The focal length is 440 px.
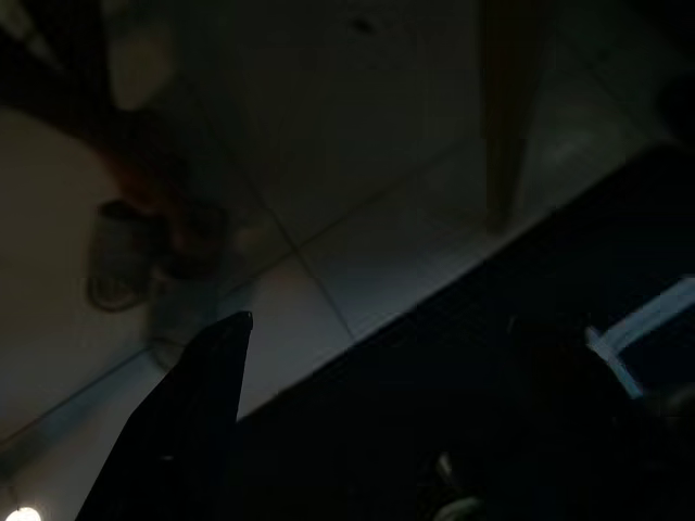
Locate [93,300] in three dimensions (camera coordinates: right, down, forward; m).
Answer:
(-0.395, 0.064, 0.675)

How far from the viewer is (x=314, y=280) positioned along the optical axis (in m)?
0.670

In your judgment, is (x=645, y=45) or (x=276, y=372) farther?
(x=645, y=45)

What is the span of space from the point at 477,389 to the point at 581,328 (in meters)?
0.173

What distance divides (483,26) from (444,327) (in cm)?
42.6

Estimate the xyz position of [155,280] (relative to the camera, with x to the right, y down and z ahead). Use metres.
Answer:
(-0.278, 0.031, 0.625)

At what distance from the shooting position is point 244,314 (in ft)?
0.363

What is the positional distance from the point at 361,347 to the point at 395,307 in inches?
3.05

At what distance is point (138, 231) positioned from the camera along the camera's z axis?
64.3 centimetres

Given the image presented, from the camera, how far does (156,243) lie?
0.655 metres

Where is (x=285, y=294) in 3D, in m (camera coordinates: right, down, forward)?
(-0.101, 0.054, 0.668)

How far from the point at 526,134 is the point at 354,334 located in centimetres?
36.2

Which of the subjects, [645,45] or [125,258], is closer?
[125,258]

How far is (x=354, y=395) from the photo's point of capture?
2.067ft

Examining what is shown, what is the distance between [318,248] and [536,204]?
339 millimetres

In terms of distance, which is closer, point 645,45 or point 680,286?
point 680,286

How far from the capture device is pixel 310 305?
2.171 feet

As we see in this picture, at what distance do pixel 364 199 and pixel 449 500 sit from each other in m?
0.445

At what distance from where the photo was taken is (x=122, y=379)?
65.2 centimetres

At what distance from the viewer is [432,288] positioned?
65.5 centimetres

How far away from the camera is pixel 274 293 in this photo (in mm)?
669
